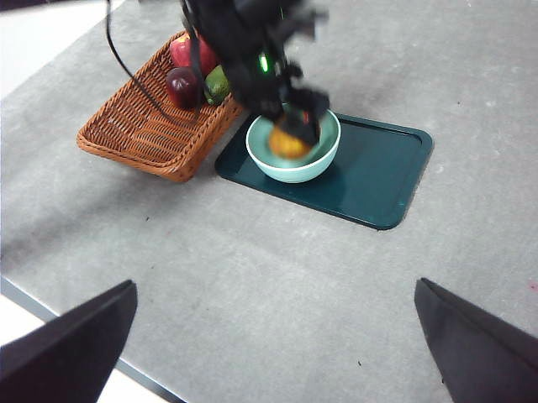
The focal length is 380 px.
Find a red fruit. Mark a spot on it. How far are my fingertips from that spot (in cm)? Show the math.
Where the fingertips would meet: pixel (278, 291), depth: about 12.3 cm
Red fruit: pixel (183, 87), depth: about 56.8 cm
Ahead = object depth - fingertip depth = 56.8 - 12.3 = 44.5 cm
Right of the fingertips: about -13.8 cm
Down from the fingertips: about -19.8 cm
Straight-line distance = sqrt(ahead^2 + right^2 + down^2) = sqrt(44.5^2 + (-13.8)^2 + (-19.8)^2) = 50.6 cm
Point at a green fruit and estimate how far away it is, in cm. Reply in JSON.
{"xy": [217, 83], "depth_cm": 56.1}
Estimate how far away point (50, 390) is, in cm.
8.3
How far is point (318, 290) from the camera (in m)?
0.41
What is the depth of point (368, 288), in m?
0.40
